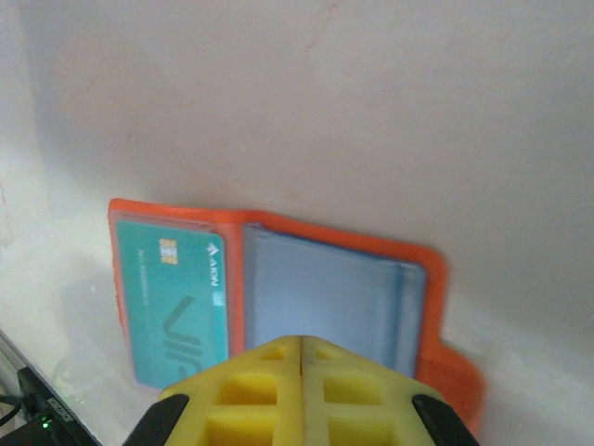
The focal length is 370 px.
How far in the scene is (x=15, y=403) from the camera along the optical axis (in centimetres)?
42.3

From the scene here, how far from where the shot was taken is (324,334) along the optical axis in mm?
133

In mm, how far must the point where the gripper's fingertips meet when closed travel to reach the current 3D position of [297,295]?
44

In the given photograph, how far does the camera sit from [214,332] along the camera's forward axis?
6.22 inches

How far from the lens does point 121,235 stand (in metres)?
0.16

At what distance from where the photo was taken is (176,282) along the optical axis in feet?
0.52

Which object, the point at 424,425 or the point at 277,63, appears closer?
the point at 424,425

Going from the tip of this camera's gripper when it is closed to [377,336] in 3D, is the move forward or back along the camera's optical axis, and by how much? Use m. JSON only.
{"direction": "forward", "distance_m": 0.026}

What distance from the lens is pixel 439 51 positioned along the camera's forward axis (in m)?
0.10

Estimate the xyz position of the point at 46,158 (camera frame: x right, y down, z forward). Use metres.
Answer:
(-0.179, -0.047, 0.260)

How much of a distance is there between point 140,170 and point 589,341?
0.633 ft

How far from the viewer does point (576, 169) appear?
83 millimetres

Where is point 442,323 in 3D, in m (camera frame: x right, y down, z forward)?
(0.045, 0.031, 0.111)

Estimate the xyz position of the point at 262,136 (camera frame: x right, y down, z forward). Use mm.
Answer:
(-12, -33, 137)

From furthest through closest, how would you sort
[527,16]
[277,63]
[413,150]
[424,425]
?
[277,63], [413,150], [527,16], [424,425]

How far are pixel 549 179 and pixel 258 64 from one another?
0.322ft

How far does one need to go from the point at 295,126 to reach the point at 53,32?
185mm

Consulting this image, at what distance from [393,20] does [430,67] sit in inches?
0.67

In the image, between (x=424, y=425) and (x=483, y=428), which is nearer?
(x=424, y=425)

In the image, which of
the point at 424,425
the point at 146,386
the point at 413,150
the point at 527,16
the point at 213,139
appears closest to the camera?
the point at 424,425

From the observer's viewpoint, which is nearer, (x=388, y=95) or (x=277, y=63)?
(x=388, y=95)

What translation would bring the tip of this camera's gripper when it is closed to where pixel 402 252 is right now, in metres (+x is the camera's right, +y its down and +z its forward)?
(0.032, -0.025, 0.019)

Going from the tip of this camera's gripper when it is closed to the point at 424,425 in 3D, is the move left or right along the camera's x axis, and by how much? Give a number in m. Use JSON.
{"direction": "right", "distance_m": 0.019}

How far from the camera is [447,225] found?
0.340 ft

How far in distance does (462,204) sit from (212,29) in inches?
4.41

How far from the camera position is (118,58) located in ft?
0.59

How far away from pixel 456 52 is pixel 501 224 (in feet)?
0.15
